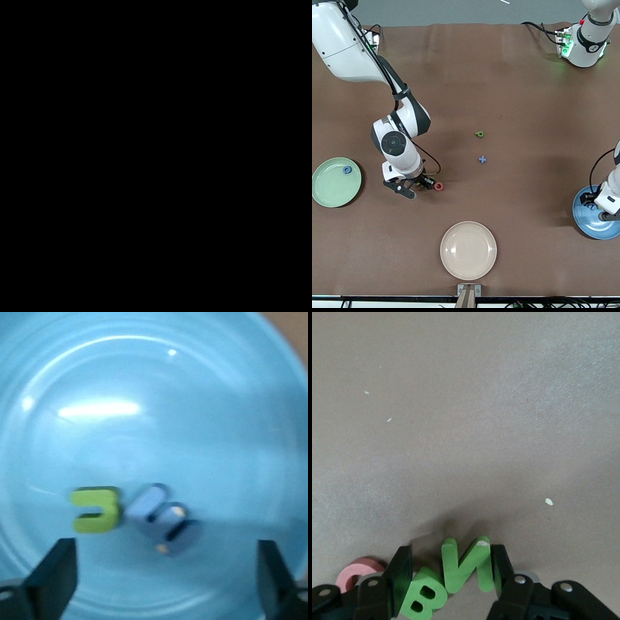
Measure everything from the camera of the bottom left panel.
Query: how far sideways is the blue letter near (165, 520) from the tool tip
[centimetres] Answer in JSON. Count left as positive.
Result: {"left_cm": 0.2}
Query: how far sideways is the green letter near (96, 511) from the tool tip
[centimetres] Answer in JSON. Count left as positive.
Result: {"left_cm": 3.9}
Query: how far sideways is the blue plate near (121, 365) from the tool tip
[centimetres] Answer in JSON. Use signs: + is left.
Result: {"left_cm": 2.5}
